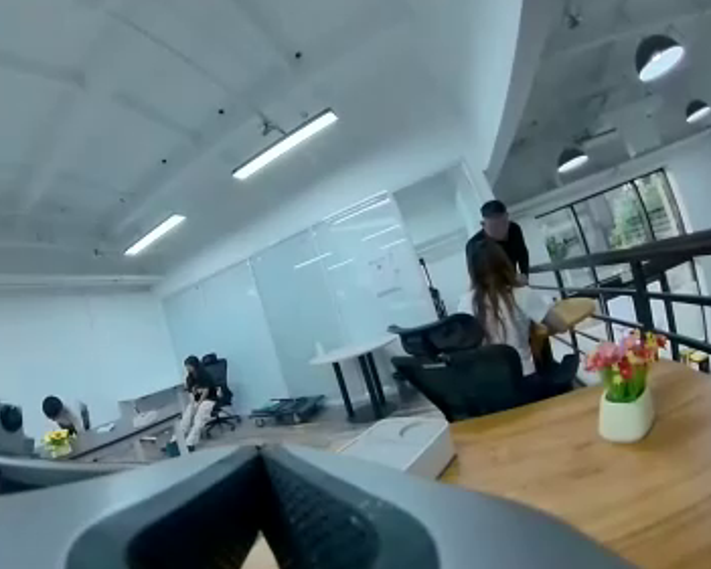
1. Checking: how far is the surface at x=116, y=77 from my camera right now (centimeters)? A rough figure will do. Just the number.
186
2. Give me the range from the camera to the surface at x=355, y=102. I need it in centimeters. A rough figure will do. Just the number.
351
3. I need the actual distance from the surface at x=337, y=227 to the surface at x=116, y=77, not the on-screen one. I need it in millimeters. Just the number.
2895
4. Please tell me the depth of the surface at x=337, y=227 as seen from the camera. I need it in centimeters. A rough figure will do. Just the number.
379
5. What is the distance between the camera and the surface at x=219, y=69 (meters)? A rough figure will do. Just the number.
2.41
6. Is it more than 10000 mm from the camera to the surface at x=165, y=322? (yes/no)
no
